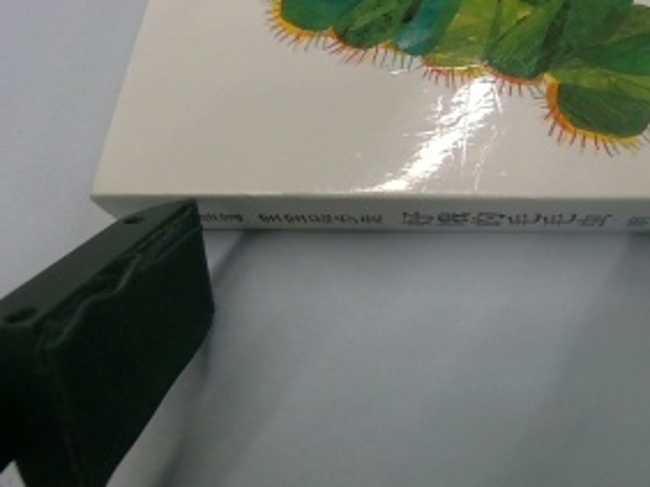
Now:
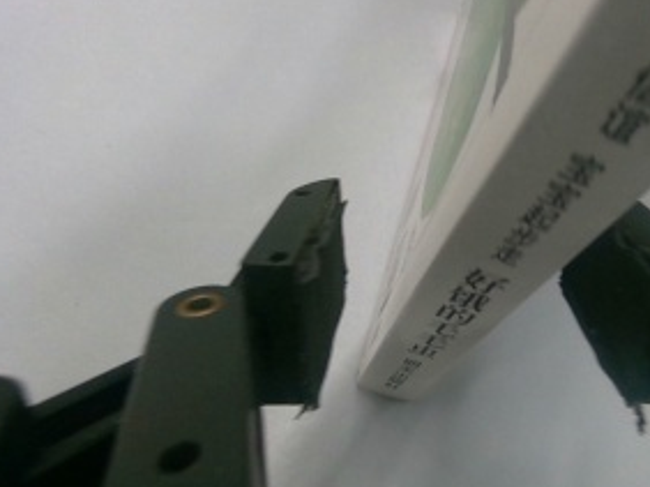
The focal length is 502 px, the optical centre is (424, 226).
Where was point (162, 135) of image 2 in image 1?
out of view
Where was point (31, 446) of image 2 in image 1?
on the gripper
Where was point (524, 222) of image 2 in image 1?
moved
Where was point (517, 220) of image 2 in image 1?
moved
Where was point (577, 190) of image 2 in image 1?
on the gripper
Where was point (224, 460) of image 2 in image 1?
on the gripper
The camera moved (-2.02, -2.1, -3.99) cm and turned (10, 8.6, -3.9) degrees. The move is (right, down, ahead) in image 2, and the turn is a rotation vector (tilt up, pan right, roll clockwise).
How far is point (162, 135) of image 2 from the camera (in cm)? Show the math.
Same point in image 1: out of view, so can't triangulate
Depth by eye: about 16.5 cm
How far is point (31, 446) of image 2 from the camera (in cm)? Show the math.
Same point in image 1: it moves with the camera, so can't triangulate
Depth by eye: about 6.0 cm
